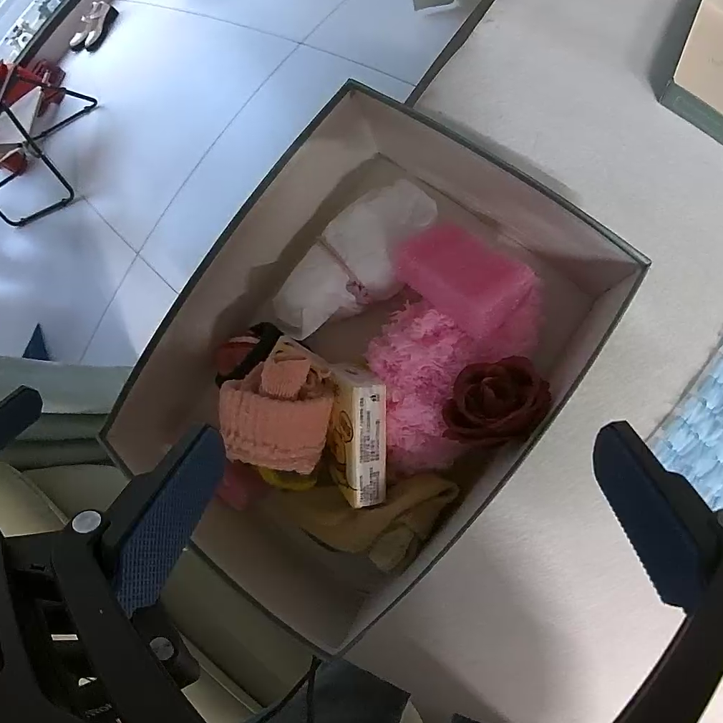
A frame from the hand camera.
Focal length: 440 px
the spot where the pink sponge seen at [460, 275] is: what camera-relative move (left/right, up/down, forward/back) gets the white box seen at [365, 140] there? [inches] -> right by 2.3, down by 4.0 and back by 2.6
Is the pink sponge under 4 in across? -> Yep.
